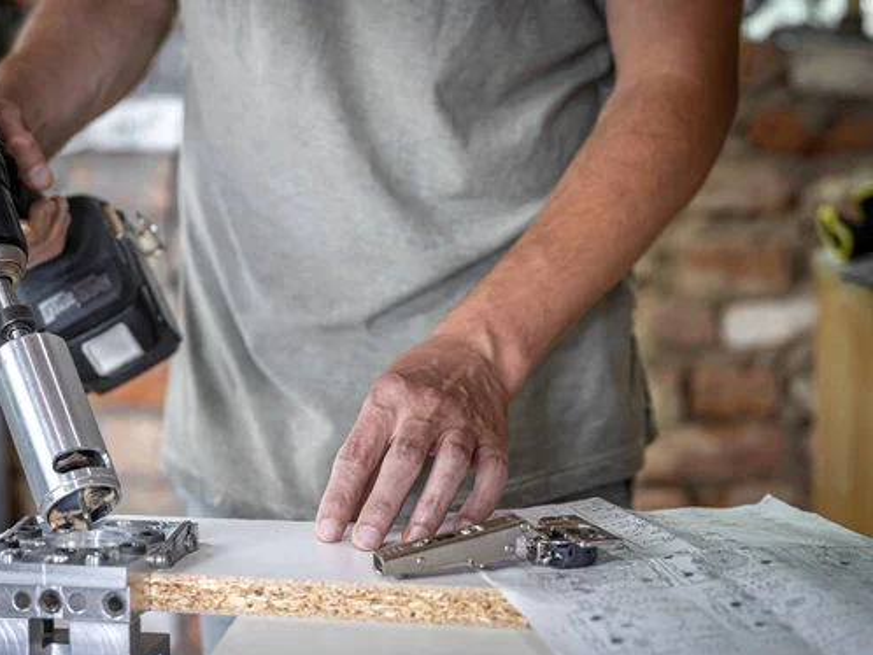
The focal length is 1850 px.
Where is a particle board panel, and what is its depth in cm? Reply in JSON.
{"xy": [297, 580], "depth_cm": 85.0}
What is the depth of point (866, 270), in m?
1.593
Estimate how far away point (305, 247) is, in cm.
112.0
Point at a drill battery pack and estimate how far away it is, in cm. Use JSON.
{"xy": [104, 296], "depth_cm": 111.6}
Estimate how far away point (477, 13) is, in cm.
107.0
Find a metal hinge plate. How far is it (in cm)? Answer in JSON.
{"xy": [498, 545], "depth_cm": 87.6}
